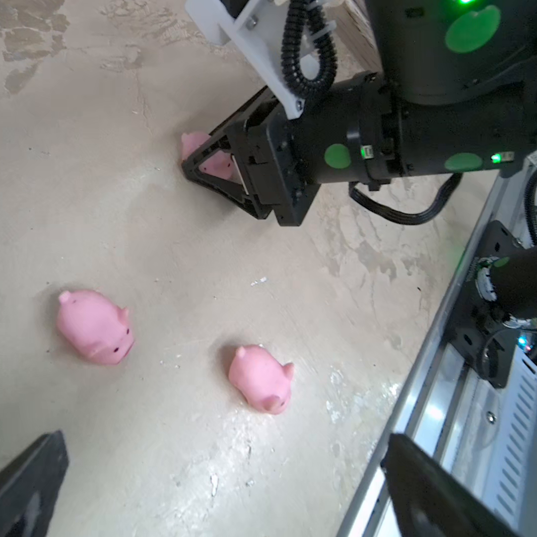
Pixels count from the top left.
Measured end to end, the pink pig @ (91,321) is approximately 0.045 m.
